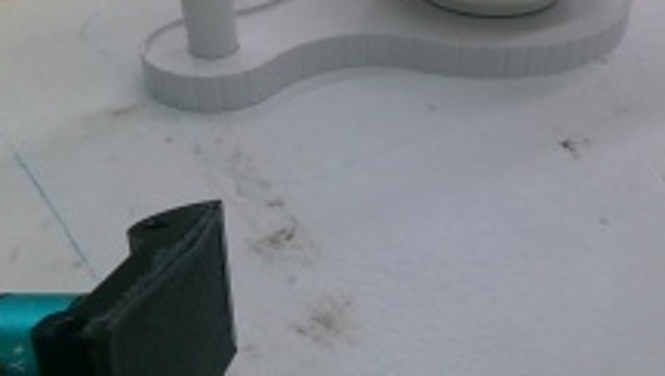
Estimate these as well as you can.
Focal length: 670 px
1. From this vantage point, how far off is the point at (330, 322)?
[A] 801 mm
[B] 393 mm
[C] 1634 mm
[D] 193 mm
D
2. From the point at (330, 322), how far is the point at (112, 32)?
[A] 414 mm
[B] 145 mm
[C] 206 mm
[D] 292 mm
C
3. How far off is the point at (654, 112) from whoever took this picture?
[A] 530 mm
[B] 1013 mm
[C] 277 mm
C
